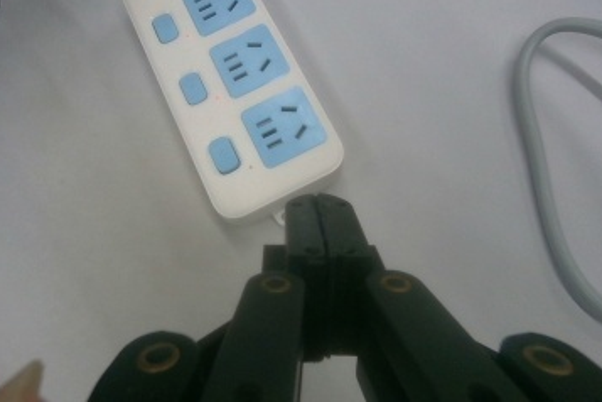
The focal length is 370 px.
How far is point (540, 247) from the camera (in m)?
0.188
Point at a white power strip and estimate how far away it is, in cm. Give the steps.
Pixel: (260, 135)
Opposite edges: (174, 116), (295, 61)
Size in the image = sqrt((295 - 174)^2 + (116 - 61)^2) = 133 px
Physical size ≈ 6.9 cm
Distance from the camera = focal length * physical size / size in the image = 370 * 6.9 / 133 = 19.2 cm
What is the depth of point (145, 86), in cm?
22.7
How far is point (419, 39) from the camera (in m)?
0.217
